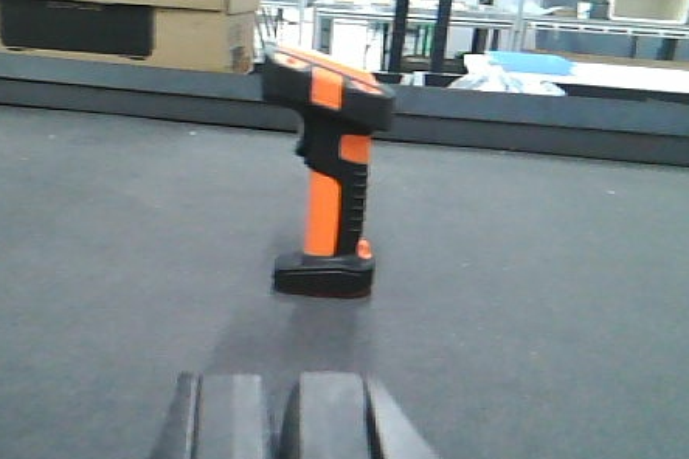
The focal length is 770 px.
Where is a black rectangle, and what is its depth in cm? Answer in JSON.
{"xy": [33, 22], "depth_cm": 117.2}
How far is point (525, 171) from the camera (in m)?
0.966
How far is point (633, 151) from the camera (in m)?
1.045
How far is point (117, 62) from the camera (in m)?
1.171
